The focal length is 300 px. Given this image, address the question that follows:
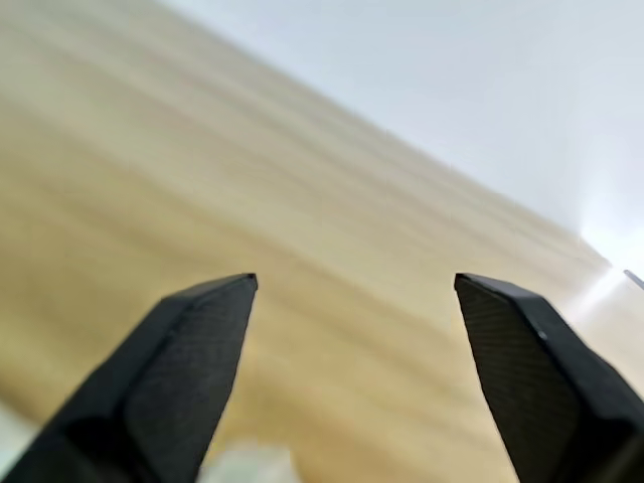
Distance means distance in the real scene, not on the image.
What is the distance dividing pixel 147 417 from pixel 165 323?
17 millimetres

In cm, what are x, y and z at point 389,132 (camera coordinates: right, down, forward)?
(11.6, -23.3, 56.0)

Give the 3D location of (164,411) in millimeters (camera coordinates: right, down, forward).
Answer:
(-30, 28, 57)

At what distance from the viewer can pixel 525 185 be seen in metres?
0.569

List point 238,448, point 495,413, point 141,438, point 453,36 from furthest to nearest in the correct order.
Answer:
point 453,36
point 238,448
point 495,413
point 141,438

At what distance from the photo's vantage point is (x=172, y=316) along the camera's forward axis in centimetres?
6.4

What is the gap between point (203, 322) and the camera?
0.070 metres

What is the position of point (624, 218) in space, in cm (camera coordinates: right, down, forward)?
(54.7, -7.5, 55.6)

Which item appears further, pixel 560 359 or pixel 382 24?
pixel 382 24

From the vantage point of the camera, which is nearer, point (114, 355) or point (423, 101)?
point (114, 355)

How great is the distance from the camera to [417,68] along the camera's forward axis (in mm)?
498

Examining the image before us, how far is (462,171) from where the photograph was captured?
1.888 feet

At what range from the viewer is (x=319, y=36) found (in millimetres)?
500

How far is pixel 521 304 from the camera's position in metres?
0.068

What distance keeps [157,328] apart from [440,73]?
1.901ft

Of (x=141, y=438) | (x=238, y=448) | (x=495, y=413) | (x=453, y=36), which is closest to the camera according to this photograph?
(x=141, y=438)

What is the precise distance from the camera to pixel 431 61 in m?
0.489

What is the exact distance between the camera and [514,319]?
0.067 metres

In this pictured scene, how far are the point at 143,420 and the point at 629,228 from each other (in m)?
0.787

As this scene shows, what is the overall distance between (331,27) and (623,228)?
635mm

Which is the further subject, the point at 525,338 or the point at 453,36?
the point at 453,36

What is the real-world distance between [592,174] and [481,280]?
63.7cm

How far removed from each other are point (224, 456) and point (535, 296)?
138 millimetres
